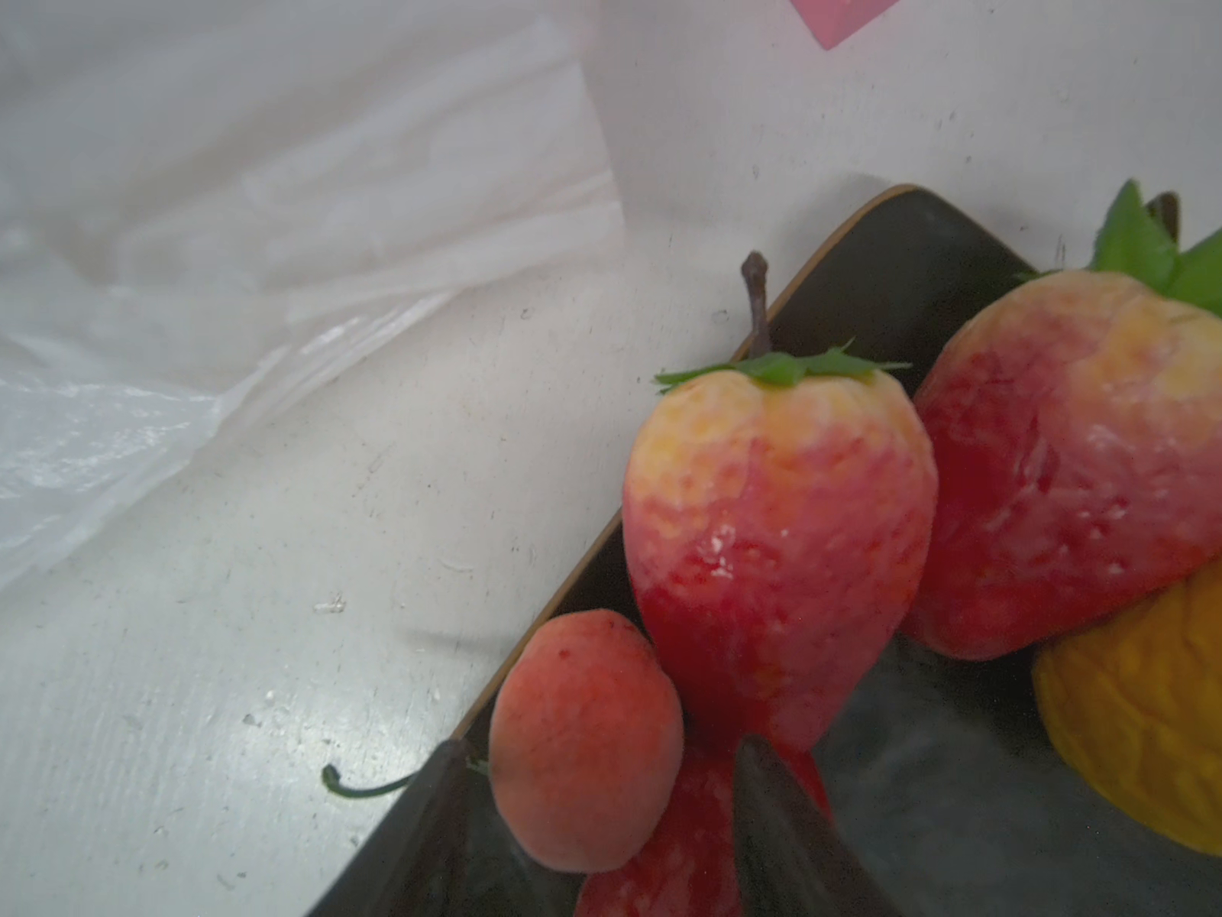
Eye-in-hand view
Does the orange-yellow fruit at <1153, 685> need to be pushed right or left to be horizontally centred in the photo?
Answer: left
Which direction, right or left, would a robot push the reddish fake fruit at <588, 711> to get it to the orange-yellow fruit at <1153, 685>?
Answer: right
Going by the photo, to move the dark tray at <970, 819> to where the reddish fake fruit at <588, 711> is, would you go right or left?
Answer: left
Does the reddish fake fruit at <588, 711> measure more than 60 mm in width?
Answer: no
